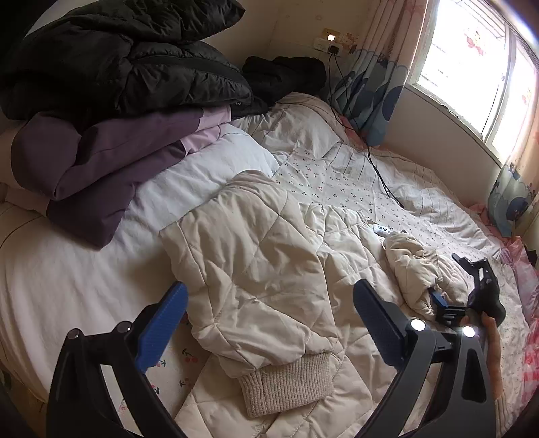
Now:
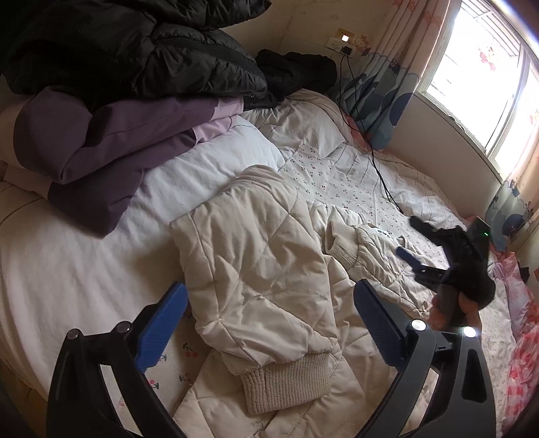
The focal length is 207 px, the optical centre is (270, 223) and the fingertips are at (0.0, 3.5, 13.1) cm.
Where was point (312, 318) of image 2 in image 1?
[310, 318]
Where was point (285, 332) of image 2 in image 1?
[281, 334]
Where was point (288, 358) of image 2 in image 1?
[284, 360]
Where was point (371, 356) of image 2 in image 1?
[374, 355]
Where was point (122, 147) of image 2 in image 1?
[110, 163]
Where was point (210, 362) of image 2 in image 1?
[209, 367]
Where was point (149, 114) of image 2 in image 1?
[134, 130]
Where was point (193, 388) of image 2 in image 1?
[192, 392]
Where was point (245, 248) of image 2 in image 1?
[235, 252]
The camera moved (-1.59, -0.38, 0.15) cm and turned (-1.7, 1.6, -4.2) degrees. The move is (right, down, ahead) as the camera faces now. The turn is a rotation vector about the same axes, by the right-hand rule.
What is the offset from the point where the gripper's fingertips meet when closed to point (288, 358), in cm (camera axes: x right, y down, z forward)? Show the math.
In image 1: (284, 360)
Lens distortion: too large to triangulate
Depth by eye ≈ 15.1 cm
Right of the camera ≈ 1.6 cm
Down from the camera ≈ 11.7 cm
From the fingertips = (right, down, depth) - fingertips = (1.6, 11.7, 15.1) - (0.0, 3.5, 13.1) = (1.6, 8.2, 2.0) cm
Would closing now pinch that exact spot? no
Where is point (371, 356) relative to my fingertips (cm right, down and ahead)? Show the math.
In image 1: (374, 355)
Lens distortion: too large to triangulate
Depth by eye ≈ 21.8 cm
Right of the camera ≈ 14.1 cm
Down from the camera ≈ 18.6 cm
From the fingertips = (right, down, depth) - fingertips = (14.1, 18.6, 21.8) - (0.0, 3.5, 13.1) = (14.1, 15.1, 8.7) cm
Would closing now pinch that exact spot? no
